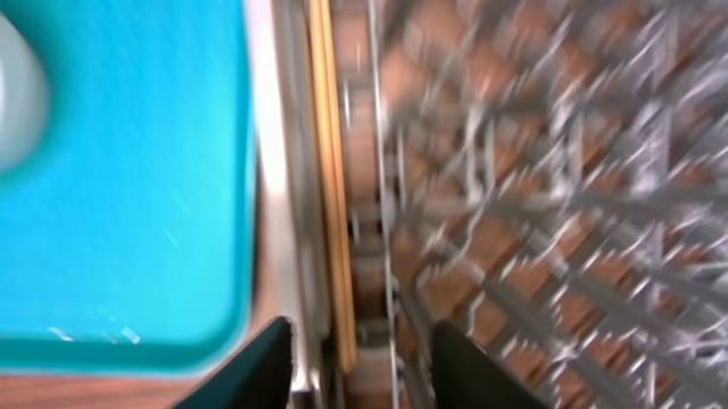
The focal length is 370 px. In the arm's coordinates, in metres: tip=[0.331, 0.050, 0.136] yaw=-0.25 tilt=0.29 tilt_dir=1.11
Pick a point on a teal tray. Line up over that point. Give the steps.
Teal tray: pixel (127, 200)
Going straight down, the gripper lands at: (348, 235)
Offset right in the image: about -0.135 m
Offset up in the image: about 0.016 m
Image right, in the arm's axes = (cos(yaw), sin(yaw)) = (cos(-0.25), sin(-0.25)) = (0.969, -0.247)
Image up, in the arm's axes = (-sin(yaw), cos(yaw)) = (0.247, 0.969)
Move = offset right * image right + offset up * image up = -0.135 * (0.969, -0.247) + 0.016 * (0.247, 0.969) = (-0.127, 0.049) m
Target = tip + move = (0.331, 0.050) + (-0.127, 0.049) = (0.204, 0.099) m
Length of the move = sqrt((-0.127)^2 + 0.049^2) = 0.136 m
Lined up to begin with (within 0.02 m)? 0.136 >= 0.02, so no
